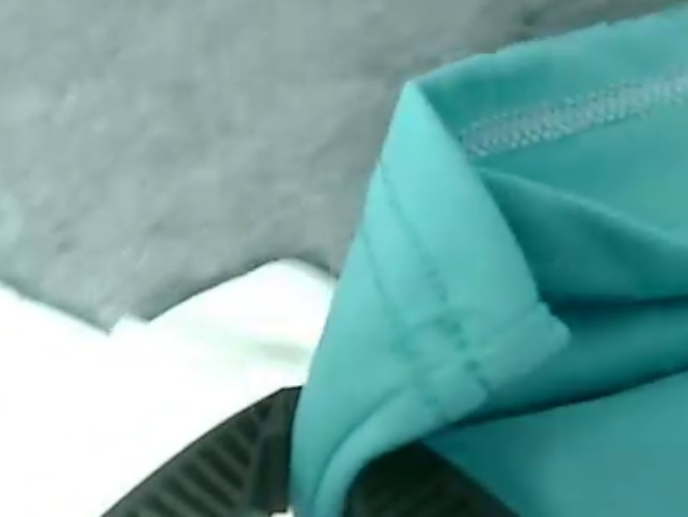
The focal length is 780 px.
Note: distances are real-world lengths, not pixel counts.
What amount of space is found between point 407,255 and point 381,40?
7.7 cm

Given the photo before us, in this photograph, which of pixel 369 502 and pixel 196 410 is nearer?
pixel 369 502

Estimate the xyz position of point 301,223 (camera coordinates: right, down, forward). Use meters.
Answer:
(-0.010, -0.008, 0.186)

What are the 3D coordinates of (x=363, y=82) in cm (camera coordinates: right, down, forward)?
(0.5, -4.1, 18.1)

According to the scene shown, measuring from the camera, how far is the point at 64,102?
0.195 m

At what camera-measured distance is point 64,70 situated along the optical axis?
0.640 feet

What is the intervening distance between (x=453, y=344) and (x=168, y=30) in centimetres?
11.5

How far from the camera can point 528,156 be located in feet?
0.471

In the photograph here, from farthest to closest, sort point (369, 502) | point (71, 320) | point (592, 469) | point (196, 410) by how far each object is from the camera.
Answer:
point (71, 320)
point (196, 410)
point (592, 469)
point (369, 502)

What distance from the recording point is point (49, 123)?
0.645ft

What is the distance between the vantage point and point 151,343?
0.182 meters

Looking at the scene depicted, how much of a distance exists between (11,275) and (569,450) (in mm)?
144

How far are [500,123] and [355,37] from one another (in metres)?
0.052

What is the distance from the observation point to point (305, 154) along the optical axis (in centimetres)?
18.5

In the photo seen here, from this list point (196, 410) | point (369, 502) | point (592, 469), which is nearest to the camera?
point (369, 502)

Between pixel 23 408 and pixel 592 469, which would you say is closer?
pixel 592 469

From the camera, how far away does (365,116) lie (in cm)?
18.1

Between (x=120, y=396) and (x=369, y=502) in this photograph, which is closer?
(x=369, y=502)

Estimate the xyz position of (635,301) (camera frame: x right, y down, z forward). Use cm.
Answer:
(5.3, 0.8, 14.1)

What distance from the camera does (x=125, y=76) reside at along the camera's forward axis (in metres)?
0.192

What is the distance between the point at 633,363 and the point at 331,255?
7.4 centimetres

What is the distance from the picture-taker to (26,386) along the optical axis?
0.639 ft

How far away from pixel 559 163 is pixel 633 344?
0.035m
